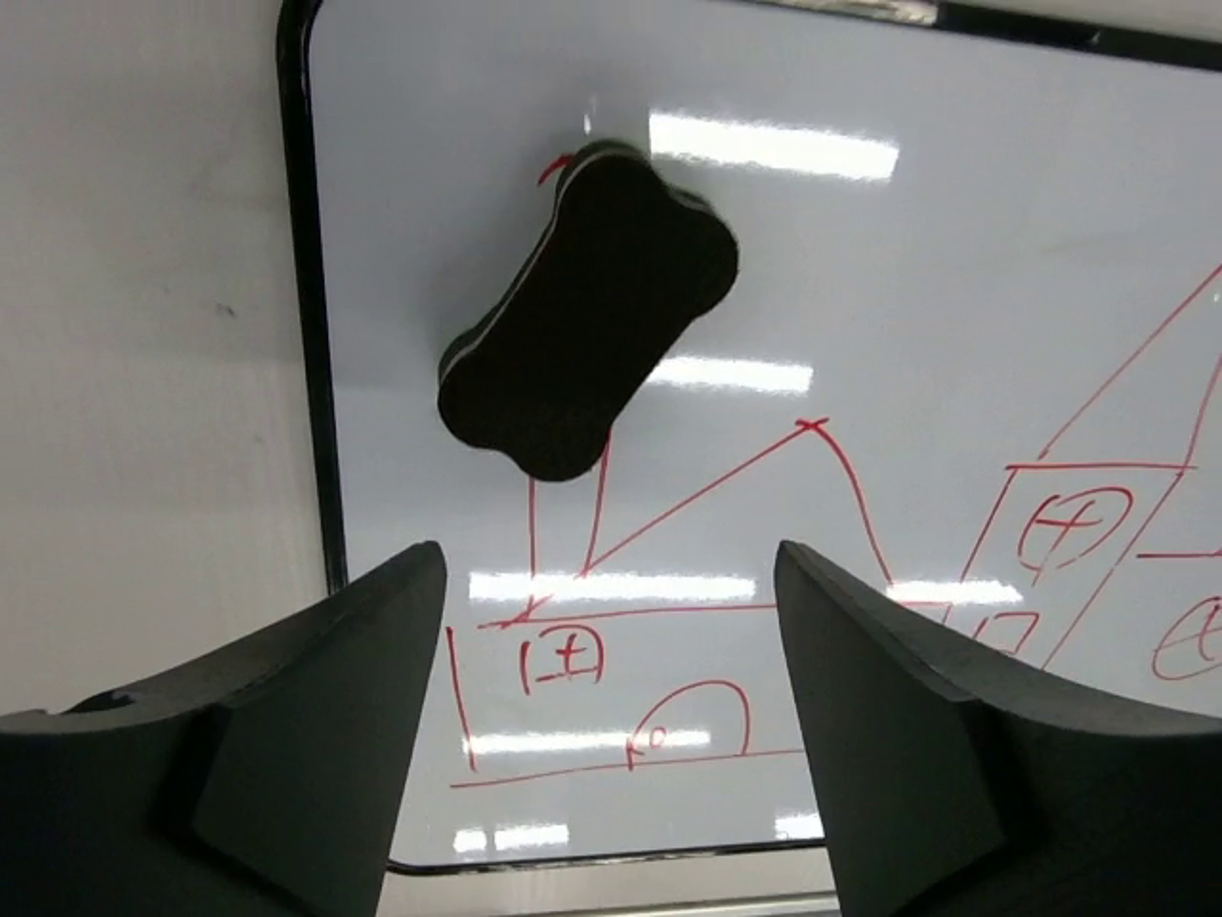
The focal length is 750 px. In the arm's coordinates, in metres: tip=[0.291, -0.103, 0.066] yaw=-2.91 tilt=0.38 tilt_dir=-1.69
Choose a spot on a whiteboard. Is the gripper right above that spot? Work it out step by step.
Whiteboard: pixel (948, 383)
Spot straight below the gripper: (588, 466)
Error right in the image ≈ 0.097 m
Error up in the image ≈ 0.010 m
Image right, in the arm's axes = (cos(yaw), sin(yaw)) = (cos(-2.91), sin(-2.91)) = (-0.973, -0.230)
Image up, in the arm's axes = (-sin(yaw), cos(yaw)) = (0.230, -0.973)
Move = error right · image right + error up · image up = 0.097 · (-0.973, -0.230) + 0.010 · (0.230, -0.973) = (-0.092, -0.032) m
Target = tip + move = (0.291, -0.103) + (-0.092, -0.032) = (0.199, -0.135) m
Distance to move = √((-0.092)² + (-0.032)²) = 0.097 m
Lined up (within 0.02 m)? 0.097 ≥ 0.02, so no
